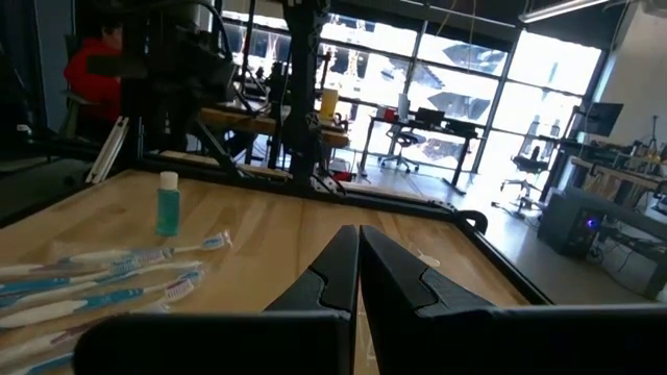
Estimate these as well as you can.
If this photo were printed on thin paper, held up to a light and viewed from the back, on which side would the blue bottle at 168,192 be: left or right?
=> Right
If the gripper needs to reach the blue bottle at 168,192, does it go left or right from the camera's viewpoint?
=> Left
